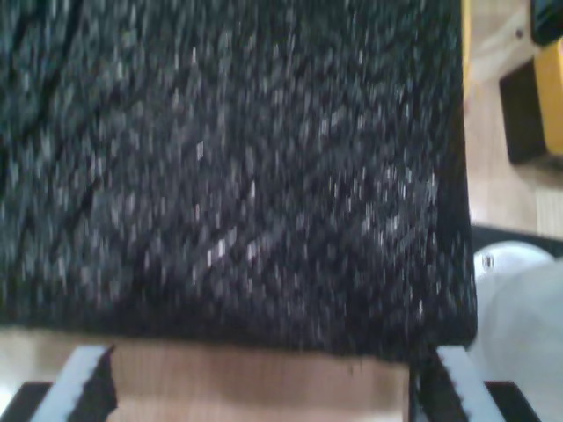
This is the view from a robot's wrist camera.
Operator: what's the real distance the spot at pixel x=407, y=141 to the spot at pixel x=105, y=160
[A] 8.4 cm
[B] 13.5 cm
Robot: B
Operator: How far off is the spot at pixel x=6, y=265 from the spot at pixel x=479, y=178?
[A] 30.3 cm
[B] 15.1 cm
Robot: A
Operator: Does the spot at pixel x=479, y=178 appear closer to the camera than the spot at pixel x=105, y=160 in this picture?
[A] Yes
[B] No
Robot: B
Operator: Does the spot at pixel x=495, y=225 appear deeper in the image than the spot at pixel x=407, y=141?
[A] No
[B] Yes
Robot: B
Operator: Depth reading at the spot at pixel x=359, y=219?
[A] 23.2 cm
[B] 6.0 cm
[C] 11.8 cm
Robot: A
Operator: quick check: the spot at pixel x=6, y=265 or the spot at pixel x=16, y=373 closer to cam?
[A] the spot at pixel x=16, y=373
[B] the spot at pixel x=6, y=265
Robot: B
